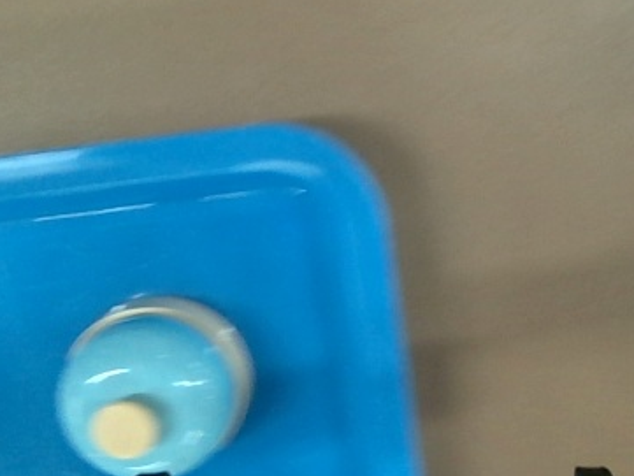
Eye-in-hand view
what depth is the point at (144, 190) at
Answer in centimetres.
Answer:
Looks like 23.7 centimetres.
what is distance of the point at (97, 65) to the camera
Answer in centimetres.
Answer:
Somewhere near 25.1 centimetres.
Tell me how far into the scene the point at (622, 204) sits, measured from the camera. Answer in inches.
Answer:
Roughly 9.6 inches from the viewpoint.
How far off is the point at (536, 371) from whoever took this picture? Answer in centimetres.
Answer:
26.0 centimetres from the camera.
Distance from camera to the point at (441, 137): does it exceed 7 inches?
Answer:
yes
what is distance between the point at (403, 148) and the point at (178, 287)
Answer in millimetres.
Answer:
My estimate is 99 millimetres.
